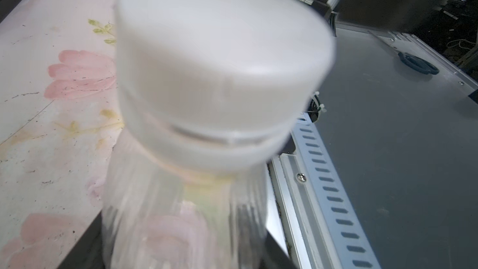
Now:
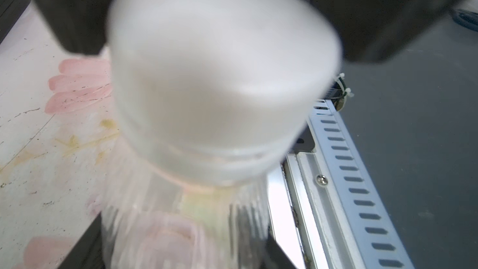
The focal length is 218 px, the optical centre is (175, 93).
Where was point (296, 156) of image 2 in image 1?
[279, 156]
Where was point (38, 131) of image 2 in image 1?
[37, 113]
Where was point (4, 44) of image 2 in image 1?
[1, 27]
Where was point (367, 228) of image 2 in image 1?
[337, 220]
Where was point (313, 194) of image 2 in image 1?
[294, 189]
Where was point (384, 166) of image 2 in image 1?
[350, 170]
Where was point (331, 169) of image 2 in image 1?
[308, 169]
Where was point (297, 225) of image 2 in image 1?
[280, 215]
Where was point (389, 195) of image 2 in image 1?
[354, 194]
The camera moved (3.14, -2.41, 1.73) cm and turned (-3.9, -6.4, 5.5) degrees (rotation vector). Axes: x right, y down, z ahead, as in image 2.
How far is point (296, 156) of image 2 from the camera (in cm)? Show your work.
Match in image 1: (279, 156)
Lens distortion: small
Without the rotation = (279, 156) rotated by (3.9, 6.4, -5.5) degrees = (314, 132)
Shift in y = 132 - 156 = -24 px
Pixels from centre = 132 - 93 = 39 px
Depth = (focal length * move down - pixels from centre * move ahead) / shift = (218 * (-2.41) - 39 * 1.73) / (-24) = (-525.38 - 67.47) / (-24) = -592.85 / (-24) = 24.7 cm
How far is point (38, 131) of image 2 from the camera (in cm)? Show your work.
Match in image 1: (37, 113)
Lens distortion: small
Without the rotation = (37, 113) rotated by (3.9, 6.4, -5.5) degrees = (71, 109)
Shift in x = 71 - 38 = 33 px
Pixels from centre = 71 - 175 = -104 px
Depth = (focal length * move right - pixels from centre * move ahead) / shift = (218 * 3.14 - (-104) * 1.73) / 33 = (684.52 - (-179.92)) / 33 = 864.44 / 33 = 26.2 cm
